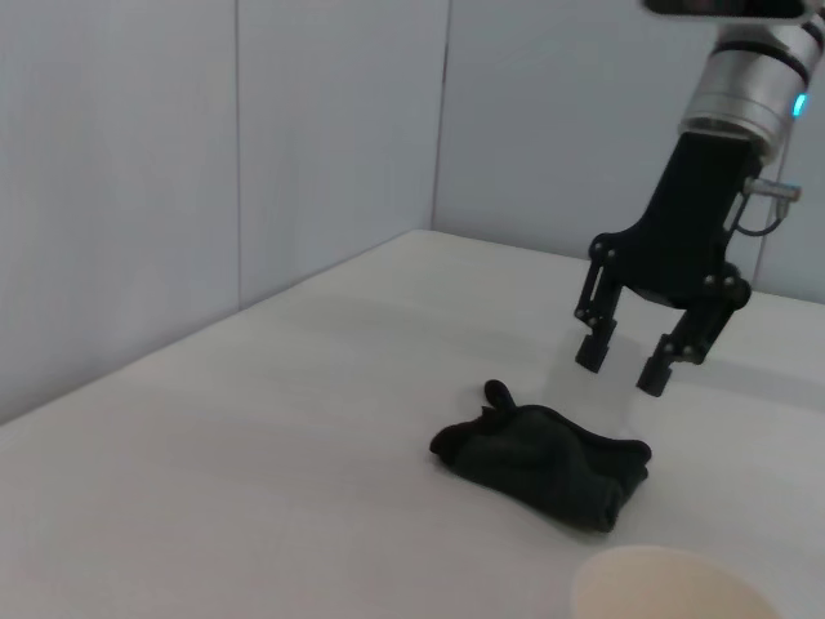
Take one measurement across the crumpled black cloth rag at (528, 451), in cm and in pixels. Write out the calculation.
Physical size: about 11.3 cm
Edge pixels: (461, 423), (632, 495)
Apparent size = sqrt((632 - 461)^2 + (495 - 423)^2) = 186 px
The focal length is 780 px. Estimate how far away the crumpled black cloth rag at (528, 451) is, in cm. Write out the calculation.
Depth = focal length * physical size / apparent size = 780 * 11.3 / 186 = 47.4 cm
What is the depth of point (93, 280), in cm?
54.8
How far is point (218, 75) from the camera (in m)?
0.612
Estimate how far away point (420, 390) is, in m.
0.584
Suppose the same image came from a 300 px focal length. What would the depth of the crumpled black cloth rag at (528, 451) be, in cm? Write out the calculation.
Depth = focal length * physical size / apparent size = 300 * 11.3 / 186 = 18.2 cm
